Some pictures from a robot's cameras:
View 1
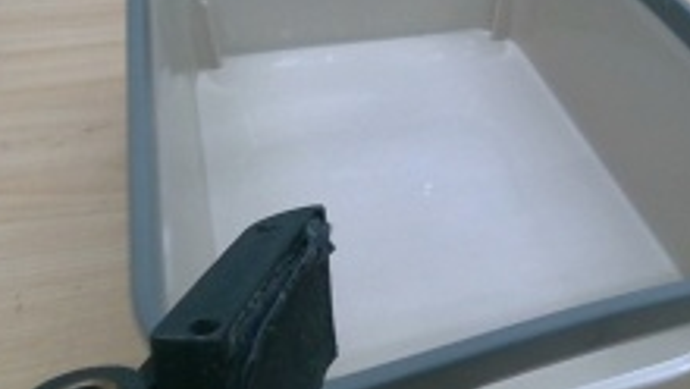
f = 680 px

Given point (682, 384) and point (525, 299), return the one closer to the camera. Point (682, 384) is closer to the camera.
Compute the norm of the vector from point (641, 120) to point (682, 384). About 12.7 cm, straight-line.
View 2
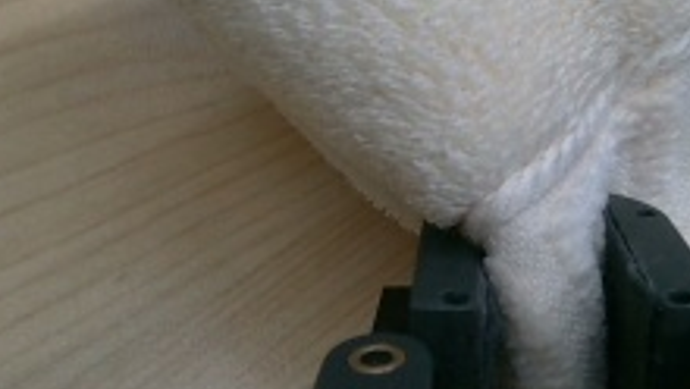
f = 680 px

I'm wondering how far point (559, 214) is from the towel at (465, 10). approx 3.0 cm
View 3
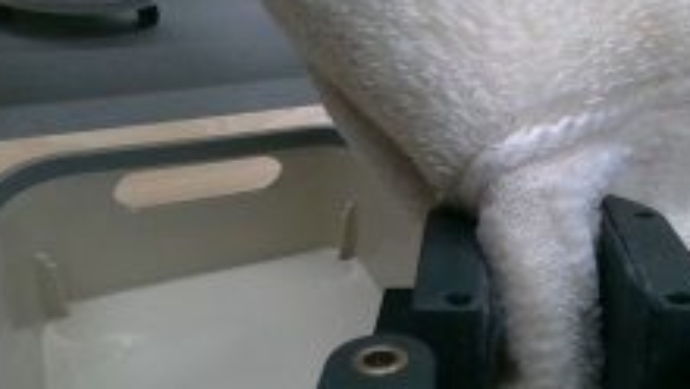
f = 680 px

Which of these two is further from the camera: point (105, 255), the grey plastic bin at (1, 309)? My answer is point (105, 255).
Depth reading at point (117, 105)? Maybe 162.0 cm.
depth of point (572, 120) Around 9.7 cm.
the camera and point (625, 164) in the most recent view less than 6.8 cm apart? No.
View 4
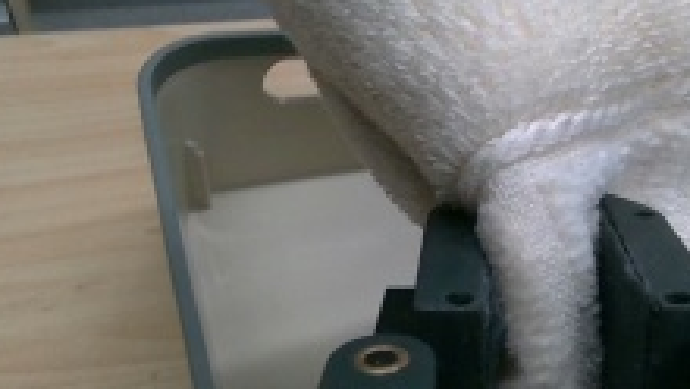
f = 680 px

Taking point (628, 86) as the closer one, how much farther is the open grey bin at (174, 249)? Just about 12.9 cm.
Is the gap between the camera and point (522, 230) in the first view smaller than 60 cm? Yes.
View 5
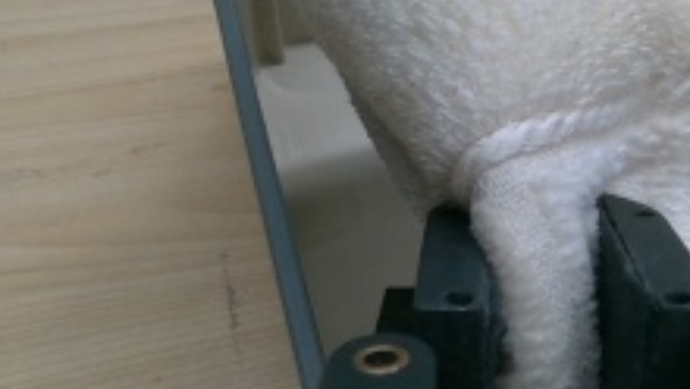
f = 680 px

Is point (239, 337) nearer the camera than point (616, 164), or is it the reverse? Point (616, 164) is nearer the lens.
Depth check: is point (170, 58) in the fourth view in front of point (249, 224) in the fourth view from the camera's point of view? Yes.
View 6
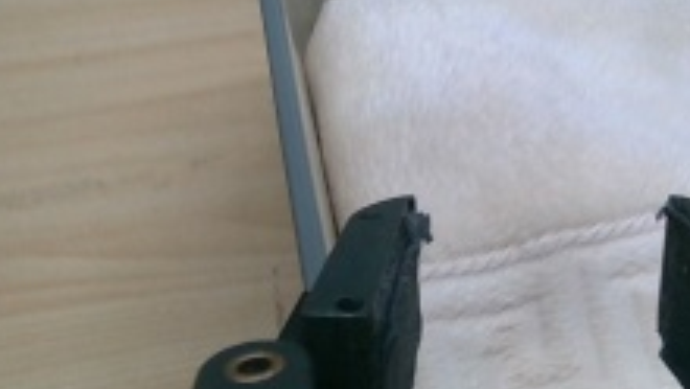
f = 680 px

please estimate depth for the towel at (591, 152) Roughly 17.5 cm from the viewpoint.
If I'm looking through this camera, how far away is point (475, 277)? Somewhere near 15.8 cm.
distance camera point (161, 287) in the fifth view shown About 23.6 cm.
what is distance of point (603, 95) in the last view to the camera About 19.4 cm.
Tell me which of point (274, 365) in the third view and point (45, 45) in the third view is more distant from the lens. Looks like point (45, 45) in the third view.
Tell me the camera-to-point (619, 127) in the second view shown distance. I'd say 11.0 cm.
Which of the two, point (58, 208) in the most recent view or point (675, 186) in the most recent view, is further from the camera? point (58, 208) in the most recent view
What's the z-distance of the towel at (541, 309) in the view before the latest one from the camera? 8.7 cm.
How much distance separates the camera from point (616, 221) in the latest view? The camera is 16.2 cm from point (616, 221) in the latest view.
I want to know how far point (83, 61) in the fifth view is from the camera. I'd estimate 30.2 cm.
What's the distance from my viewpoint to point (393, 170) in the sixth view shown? I'd say 17.6 cm.
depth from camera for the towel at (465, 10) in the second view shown Roughly 8.9 cm.
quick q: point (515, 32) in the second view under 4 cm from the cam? No.
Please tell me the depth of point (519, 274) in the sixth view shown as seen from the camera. Approximately 15.8 cm.
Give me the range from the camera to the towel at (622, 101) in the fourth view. It's roughly 9.9 cm from the lens.
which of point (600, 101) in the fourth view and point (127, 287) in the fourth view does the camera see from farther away Looks like point (127, 287) in the fourth view.
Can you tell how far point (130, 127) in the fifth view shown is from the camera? It's about 27.9 cm away.
